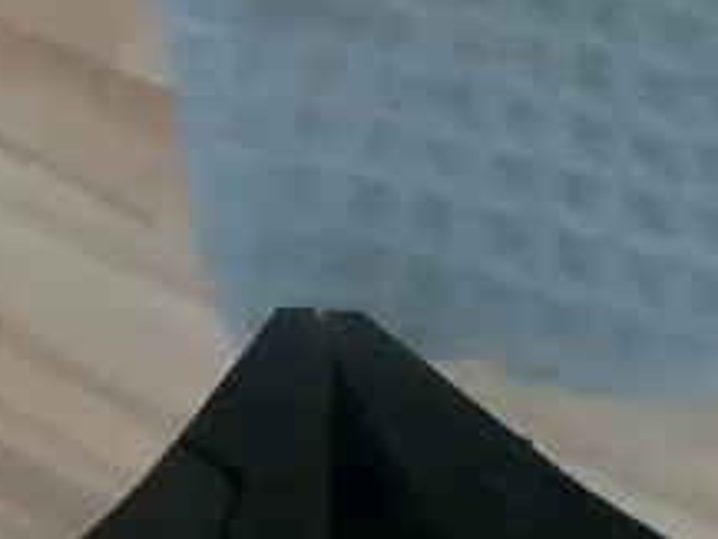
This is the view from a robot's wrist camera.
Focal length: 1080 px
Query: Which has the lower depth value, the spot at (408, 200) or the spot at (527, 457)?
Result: the spot at (527, 457)
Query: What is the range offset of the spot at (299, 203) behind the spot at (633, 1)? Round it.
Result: 0.03 meters
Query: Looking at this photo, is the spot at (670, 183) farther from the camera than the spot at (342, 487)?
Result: yes
